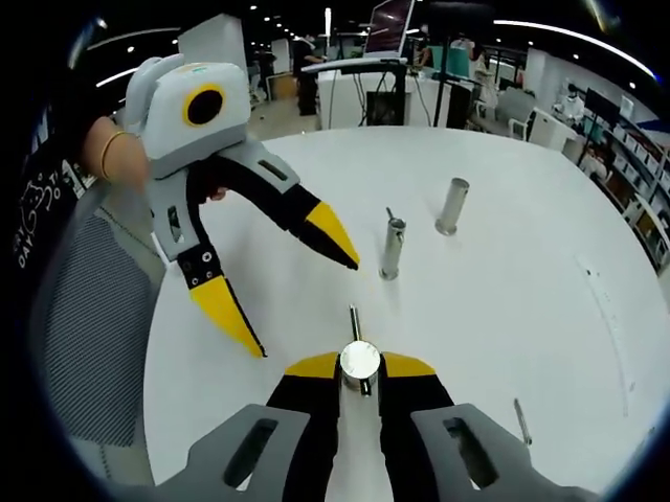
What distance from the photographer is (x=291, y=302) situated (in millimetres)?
190

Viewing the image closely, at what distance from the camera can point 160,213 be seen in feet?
0.302

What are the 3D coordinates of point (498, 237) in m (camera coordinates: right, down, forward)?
(0.186, -0.022, 0.230)

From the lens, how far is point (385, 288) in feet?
0.643

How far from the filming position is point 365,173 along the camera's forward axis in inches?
12.69

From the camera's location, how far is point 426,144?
1.301ft

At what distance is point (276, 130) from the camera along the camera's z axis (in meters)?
2.662

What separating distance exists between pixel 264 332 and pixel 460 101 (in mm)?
2325

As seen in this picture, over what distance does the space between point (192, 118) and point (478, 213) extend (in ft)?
1.035

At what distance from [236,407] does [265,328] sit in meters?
0.076

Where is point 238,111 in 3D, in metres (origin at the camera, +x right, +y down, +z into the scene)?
(-0.069, -0.090, 0.104)

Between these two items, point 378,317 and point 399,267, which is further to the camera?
point 399,267

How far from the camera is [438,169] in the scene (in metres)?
0.329

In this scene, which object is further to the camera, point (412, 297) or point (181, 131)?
point (412, 297)

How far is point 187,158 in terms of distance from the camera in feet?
0.333

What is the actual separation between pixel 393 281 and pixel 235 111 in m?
0.186

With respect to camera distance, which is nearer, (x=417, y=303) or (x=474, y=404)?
(x=474, y=404)

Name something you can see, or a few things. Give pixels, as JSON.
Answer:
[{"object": "spare cotter pin", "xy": [521, 418]}]
